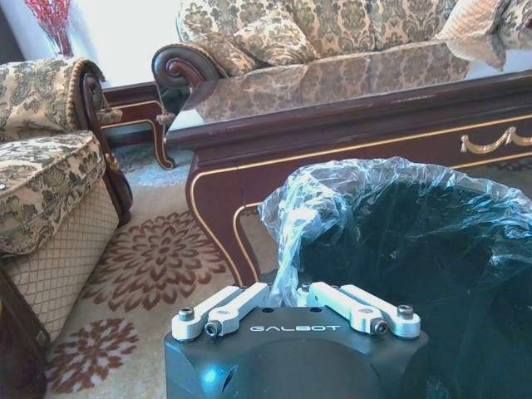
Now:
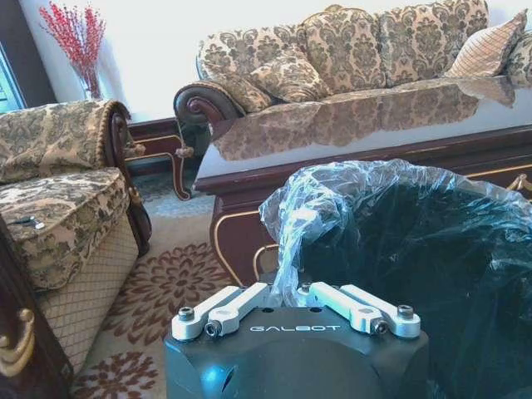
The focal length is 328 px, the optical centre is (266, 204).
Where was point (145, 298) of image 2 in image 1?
[125, 266]
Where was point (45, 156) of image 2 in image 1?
[10, 118]
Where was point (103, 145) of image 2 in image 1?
[74, 106]
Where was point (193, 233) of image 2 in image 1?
[176, 202]
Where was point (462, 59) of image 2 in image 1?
[454, 19]
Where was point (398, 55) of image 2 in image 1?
[388, 15]
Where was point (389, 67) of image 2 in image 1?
[378, 29]
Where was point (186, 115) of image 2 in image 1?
[166, 79]
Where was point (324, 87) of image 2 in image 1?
[311, 50]
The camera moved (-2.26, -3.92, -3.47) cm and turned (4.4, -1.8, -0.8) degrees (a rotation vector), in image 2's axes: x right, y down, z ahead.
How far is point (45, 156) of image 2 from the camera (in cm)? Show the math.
In image 1: (10, 118)
Lens distortion: small
Without the rotation = (10, 118) rotated by (-4.4, 1.8, 0.8) degrees = (31, 143)
Shift in x = 31 - 45 = -14 px
Pixels from centre = 31 - 266 = -235 px
Depth = (focal length × move right - pixels from centre × move ahead) / shift = (328 × (-2.26) - (-235) × (-3.47)) / (-14) = (-741.28 - 815.45) / (-14) = -1556.73 / (-14) = 111.2 cm
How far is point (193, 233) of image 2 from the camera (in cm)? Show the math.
In image 1: (176, 202)
Lens distortion: small
Without the rotation = (176, 202) rotated by (-4.4, 1.8, 0.8) degrees = (187, 226)
Shift in y = 226 - 233 = -7 px, too small to triangulate
Depth ≈ 154.6 cm
